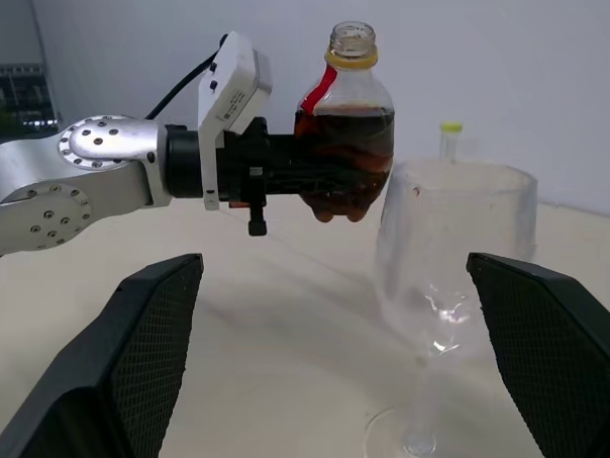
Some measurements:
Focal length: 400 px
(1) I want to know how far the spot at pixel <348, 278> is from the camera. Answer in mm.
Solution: 404 millimetres.
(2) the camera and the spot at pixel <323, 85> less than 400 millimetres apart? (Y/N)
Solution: Y.
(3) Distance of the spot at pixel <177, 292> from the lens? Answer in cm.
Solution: 8.3 centimetres.
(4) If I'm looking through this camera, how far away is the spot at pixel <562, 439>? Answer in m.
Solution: 0.069 metres.
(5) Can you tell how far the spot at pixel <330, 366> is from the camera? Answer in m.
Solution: 0.297 metres.
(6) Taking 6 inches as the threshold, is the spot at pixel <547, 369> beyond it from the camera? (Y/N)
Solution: N.
